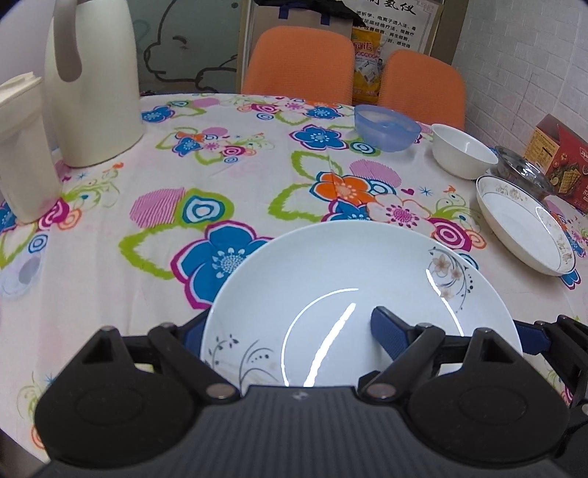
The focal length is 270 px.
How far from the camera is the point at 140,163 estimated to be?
26.3cm

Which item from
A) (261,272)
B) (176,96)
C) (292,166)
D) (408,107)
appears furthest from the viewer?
(408,107)

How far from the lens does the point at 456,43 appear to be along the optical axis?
0.967 meters

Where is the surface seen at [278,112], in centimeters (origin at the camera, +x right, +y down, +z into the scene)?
(-4.1, -21.3, 40.6)

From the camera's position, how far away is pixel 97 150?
9.68 inches

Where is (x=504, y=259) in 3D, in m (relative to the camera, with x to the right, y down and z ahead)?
(0.215, 0.016, 0.235)

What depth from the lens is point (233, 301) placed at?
0.418ft

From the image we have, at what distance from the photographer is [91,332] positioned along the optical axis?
0.129 metres

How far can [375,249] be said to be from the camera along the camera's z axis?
0.170 meters

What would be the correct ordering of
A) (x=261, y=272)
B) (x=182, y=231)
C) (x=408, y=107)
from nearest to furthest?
(x=261, y=272)
(x=182, y=231)
(x=408, y=107)

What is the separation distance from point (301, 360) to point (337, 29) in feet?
4.025

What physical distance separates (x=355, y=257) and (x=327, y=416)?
0.122m

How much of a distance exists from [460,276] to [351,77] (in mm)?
825

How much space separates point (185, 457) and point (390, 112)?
1.465 ft

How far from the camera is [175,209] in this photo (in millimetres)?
217

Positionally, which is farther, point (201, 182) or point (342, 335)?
point (201, 182)

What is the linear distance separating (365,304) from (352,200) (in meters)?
0.129

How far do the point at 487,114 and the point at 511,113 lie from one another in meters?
0.148

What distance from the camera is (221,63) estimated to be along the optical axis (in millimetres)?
1160

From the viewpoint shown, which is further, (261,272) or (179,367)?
(261,272)

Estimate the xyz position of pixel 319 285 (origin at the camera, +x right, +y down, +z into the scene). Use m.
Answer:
(0.009, 0.023, 0.158)

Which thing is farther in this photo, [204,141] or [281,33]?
[281,33]

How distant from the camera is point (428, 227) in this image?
0.249 meters
